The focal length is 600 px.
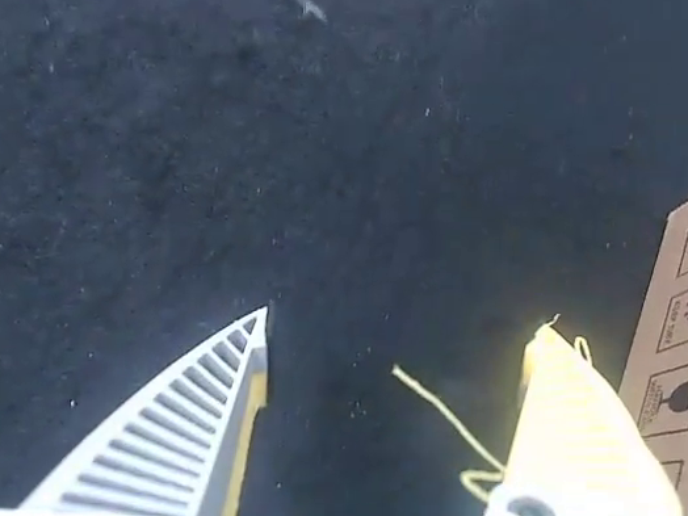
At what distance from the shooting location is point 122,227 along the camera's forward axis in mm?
187

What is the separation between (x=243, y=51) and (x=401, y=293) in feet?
0.359

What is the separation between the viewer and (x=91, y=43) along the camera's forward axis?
0.211m

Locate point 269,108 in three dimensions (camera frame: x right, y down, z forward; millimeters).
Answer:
(-27, -55, 217)

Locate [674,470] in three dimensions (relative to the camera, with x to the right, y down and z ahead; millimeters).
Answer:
(87, 56, 160)

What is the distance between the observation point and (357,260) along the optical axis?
202 mm

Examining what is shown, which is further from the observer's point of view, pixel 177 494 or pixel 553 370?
pixel 553 370

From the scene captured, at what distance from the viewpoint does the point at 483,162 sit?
0.231 m

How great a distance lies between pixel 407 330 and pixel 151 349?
0.080m

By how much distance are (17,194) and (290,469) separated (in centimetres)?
11.8

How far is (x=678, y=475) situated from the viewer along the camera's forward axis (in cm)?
15.8

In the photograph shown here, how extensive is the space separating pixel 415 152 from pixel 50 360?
14.1 centimetres

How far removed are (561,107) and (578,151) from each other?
22 mm

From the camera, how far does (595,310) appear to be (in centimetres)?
21.7

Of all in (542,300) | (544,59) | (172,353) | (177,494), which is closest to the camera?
(177,494)

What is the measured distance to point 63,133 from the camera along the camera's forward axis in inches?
7.70

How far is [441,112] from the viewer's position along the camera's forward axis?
0.235 meters

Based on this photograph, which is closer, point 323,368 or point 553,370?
point 553,370

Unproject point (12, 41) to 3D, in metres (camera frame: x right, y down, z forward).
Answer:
(-0.115, -0.075, 0.205)

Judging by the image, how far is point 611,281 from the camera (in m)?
0.223

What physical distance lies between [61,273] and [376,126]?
0.395 feet

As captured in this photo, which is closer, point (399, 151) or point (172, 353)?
point (172, 353)

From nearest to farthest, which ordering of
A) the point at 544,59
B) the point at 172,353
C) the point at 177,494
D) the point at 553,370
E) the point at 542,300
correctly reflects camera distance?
1. the point at 177,494
2. the point at 553,370
3. the point at 172,353
4. the point at 542,300
5. the point at 544,59
